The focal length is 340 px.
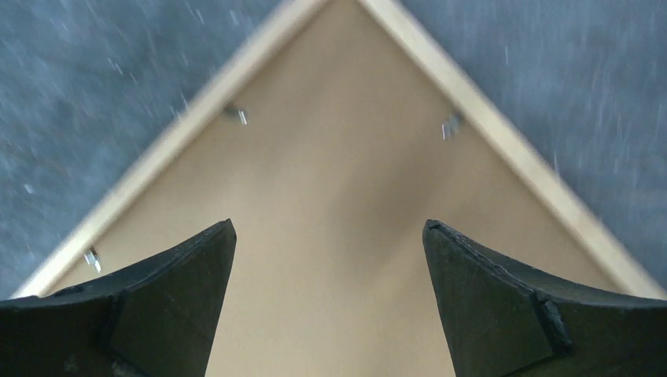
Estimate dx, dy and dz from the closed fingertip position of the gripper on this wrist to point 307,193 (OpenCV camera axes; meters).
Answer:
(-0.016, -0.014, 0.105)

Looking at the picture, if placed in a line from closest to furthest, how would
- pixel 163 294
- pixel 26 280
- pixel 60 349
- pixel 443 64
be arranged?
pixel 60 349
pixel 163 294
pixel 443 64
pixel 26 280

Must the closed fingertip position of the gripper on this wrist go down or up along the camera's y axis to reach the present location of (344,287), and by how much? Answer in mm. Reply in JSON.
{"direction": "down", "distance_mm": 58}

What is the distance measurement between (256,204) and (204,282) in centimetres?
15.0

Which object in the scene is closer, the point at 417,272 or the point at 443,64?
the point at 443,64

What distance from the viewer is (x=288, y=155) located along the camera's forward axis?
25.4cm

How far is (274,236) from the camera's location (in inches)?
10.30

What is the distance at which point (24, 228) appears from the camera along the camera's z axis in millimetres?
291

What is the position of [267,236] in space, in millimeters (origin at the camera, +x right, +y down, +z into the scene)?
(-50, 36, 262)

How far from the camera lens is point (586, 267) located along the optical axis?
0.773 ft

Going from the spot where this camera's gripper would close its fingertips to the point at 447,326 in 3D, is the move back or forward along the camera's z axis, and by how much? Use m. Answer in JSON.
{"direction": "back", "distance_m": 0.029}

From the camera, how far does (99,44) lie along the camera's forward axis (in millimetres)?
264

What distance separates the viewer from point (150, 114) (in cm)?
26.5

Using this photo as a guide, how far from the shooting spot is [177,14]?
253 mm

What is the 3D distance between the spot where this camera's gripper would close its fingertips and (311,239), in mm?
111

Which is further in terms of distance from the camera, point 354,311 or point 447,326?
point 354,311

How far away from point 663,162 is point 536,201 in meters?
0.082

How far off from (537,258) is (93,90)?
14.18 inches

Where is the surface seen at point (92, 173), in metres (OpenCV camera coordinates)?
(-0.196, -0.013, 0.277)

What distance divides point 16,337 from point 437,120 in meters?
0.234

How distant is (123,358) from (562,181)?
0.262m

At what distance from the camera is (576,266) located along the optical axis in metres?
0.236

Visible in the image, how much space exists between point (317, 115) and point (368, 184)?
6.2cm

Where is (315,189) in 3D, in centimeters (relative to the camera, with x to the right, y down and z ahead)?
(-1.2, 0.0, 25.4)

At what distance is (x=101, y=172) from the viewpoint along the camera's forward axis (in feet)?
0.904

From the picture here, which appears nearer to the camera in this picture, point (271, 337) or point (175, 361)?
point (175, 361)

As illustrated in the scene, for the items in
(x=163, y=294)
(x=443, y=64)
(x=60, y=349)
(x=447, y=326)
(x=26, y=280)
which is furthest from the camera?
(x=26, y=280)
